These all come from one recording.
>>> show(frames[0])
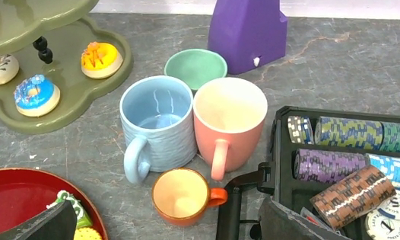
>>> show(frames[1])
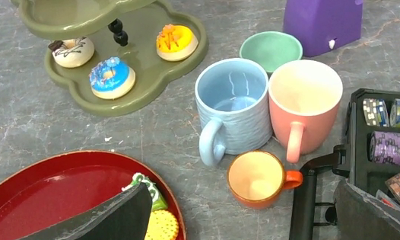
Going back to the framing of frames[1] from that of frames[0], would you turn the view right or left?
left
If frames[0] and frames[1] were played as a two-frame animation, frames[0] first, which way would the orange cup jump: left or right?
right
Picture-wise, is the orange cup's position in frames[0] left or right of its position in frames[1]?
left
